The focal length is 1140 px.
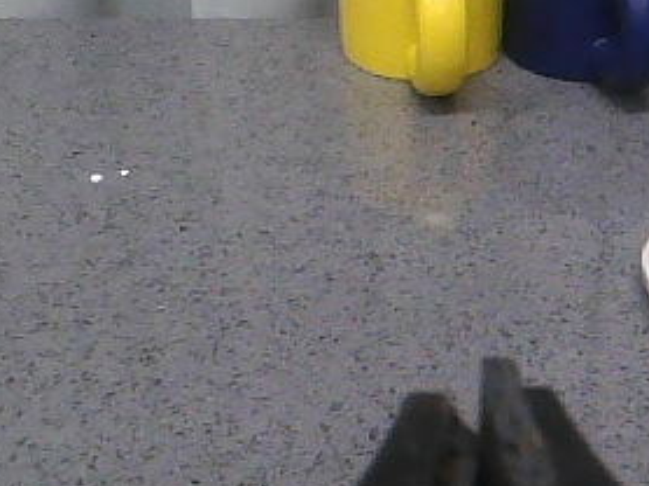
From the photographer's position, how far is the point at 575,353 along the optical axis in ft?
1.29

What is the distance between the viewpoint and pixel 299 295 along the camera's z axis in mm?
430

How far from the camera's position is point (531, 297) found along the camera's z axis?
16.62 inches

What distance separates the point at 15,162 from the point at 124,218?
0.241ft

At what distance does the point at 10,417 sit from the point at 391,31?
0.28 metres

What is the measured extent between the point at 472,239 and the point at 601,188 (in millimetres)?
72

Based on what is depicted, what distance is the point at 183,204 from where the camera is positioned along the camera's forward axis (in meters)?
0.49

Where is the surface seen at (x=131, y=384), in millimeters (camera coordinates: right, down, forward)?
(-63, 46, 393)

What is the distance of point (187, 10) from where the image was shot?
686mm

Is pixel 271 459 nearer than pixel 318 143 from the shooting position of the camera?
Yes

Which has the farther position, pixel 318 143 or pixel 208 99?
pixel 208 99

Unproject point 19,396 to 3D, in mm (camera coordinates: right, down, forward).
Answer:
(-97, 49, 391)

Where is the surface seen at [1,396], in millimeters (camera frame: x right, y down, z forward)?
(-103, 49, 392)

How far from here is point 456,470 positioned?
0.339 ft

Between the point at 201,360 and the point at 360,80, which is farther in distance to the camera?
the point at 360,80

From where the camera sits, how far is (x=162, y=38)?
2.103 feet

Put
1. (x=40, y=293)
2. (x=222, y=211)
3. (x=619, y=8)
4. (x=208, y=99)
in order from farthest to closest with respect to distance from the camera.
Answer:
(x=208, y=99) → (x=619, y=8) → (x=222, y=211) → (x=40, y=293)

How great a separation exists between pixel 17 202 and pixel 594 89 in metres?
0.28

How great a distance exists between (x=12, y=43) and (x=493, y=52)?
25.7 centimetres

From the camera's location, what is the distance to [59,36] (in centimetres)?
64.7

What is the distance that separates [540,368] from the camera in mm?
388

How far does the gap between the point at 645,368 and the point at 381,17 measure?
0.849 feet

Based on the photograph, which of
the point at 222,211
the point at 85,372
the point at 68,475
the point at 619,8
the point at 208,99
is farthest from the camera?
the point at 208,99
